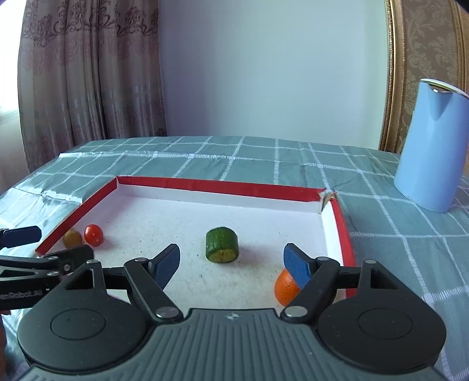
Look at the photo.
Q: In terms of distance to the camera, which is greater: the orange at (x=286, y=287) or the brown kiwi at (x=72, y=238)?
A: the brown kiwi
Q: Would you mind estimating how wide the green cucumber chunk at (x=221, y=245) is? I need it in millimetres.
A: Approximately 32 millimetres.
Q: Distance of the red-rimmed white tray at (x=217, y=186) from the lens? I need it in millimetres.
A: Approximately 297 millimetres.
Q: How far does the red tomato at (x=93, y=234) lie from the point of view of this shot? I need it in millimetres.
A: That's 222 millimetres.
